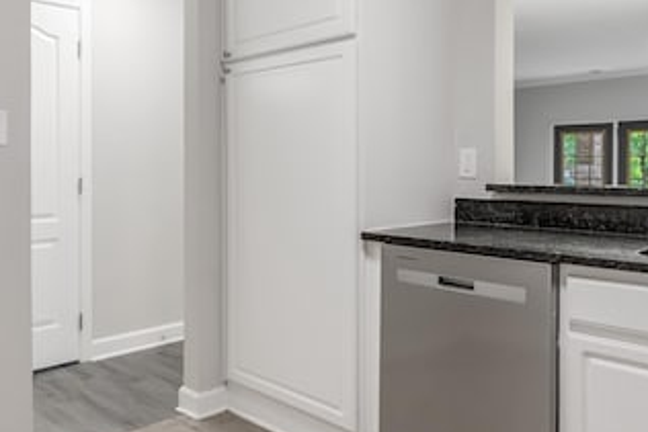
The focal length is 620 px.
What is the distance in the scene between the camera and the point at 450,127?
105 inches

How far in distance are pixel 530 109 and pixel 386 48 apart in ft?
27.0

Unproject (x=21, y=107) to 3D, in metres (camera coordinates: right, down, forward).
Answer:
(-1.11, -0.40, 2.20)

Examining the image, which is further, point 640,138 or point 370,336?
point 640,138

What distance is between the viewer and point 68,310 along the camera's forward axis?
3555 millimetres

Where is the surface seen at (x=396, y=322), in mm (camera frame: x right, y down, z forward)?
(251, 369, 2225)

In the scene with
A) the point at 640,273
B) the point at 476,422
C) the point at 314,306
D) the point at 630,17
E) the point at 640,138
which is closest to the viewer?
the point at 640,273

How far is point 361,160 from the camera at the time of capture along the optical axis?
7.44 feet

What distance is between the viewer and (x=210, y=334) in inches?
114

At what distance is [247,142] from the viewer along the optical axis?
2.71 meters

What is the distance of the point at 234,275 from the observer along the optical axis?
2.82 metres

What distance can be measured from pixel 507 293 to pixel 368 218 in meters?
0.61

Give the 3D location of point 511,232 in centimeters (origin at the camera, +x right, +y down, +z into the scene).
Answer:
(70, 6, 236)

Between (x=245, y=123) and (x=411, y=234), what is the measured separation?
939mm

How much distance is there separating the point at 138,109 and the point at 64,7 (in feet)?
2.41

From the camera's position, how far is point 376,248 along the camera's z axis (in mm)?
2298

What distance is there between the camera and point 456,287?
80.3 inches

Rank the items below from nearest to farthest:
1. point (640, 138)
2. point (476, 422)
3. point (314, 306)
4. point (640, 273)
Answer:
1. point (640, 273)
2. point (476, 422)
3. point (314, 306)
4. point (640, 138)

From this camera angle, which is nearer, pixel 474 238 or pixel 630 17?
pixel 474 238

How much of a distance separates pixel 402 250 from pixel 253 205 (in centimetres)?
79

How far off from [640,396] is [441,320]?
60 centimetres

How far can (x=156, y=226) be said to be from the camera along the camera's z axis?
156 inches

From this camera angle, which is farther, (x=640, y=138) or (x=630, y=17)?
(x=640, y=138)
